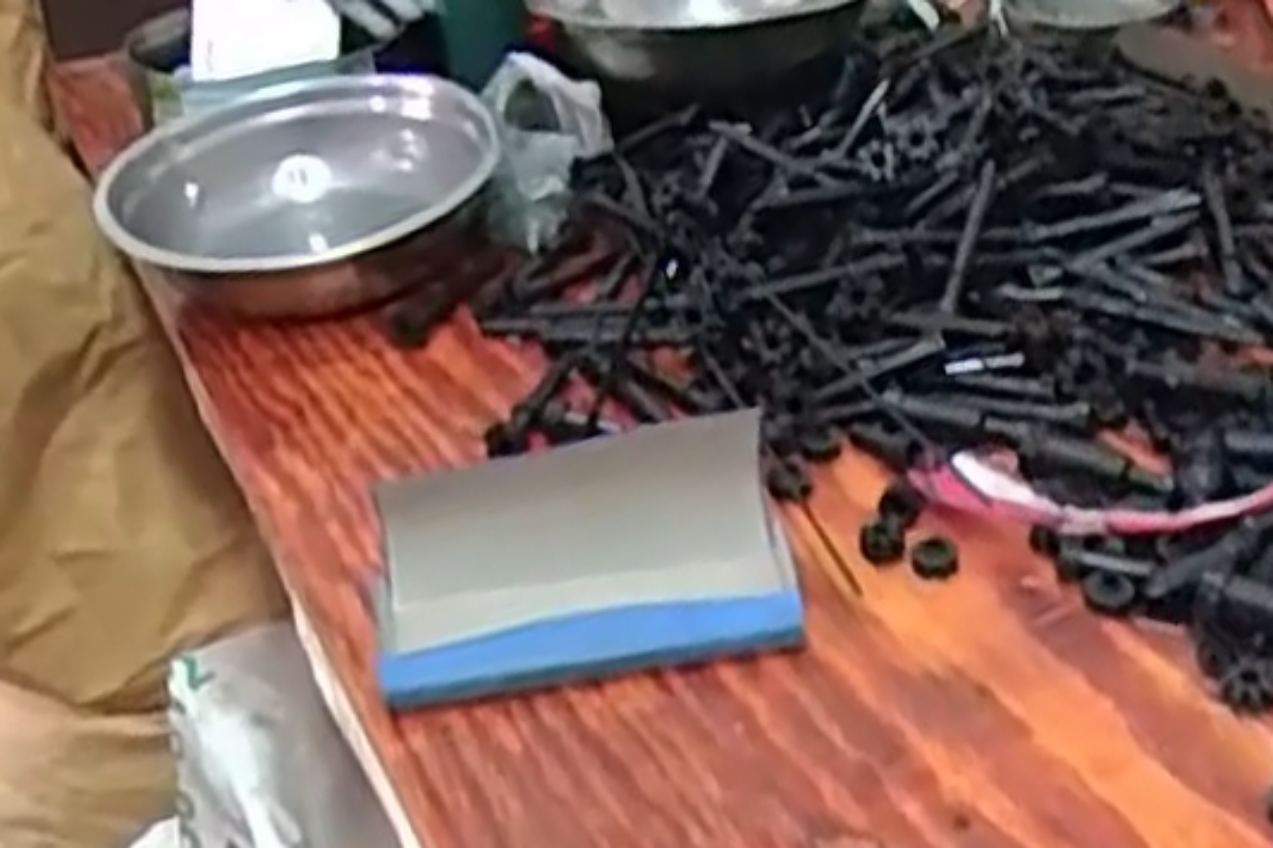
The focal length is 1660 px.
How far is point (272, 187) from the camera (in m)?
0.945
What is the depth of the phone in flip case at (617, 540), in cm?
65.6
